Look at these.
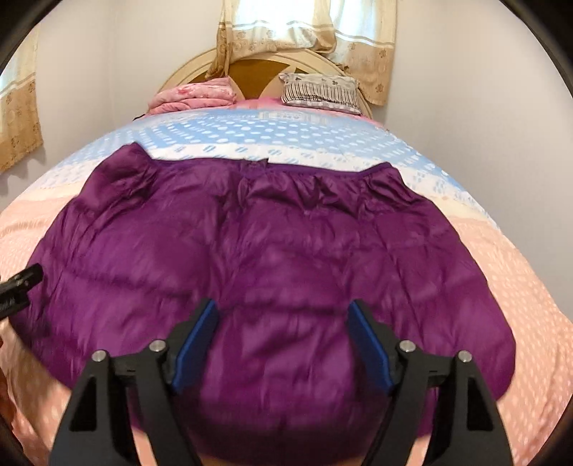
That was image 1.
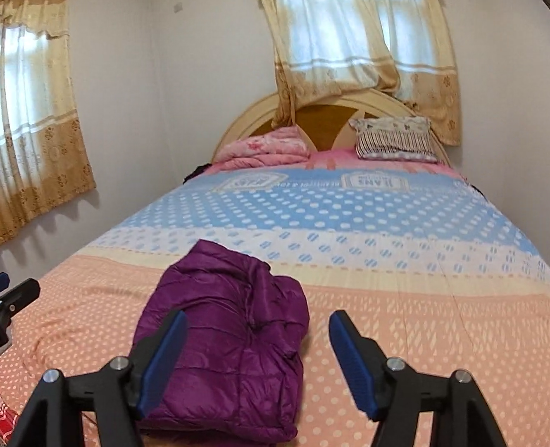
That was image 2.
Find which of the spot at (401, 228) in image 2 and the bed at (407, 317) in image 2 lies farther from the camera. spot at (401, 228) in image 2
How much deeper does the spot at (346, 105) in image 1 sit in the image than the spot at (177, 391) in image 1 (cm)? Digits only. 111.9
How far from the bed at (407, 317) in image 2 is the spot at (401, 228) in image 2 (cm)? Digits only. 27.4
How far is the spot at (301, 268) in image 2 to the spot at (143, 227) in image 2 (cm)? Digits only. 48.7
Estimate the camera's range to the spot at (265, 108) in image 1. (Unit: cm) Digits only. 101.2
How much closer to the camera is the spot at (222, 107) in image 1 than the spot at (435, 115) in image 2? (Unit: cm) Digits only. 26.1
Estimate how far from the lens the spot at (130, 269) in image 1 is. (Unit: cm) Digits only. 12.0
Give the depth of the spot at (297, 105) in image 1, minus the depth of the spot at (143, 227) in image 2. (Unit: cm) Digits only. 52.7
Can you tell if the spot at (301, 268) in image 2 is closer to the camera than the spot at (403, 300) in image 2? no
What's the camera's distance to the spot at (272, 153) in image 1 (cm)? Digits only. 42.9
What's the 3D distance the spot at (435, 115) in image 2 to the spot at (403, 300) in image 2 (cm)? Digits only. 155.6
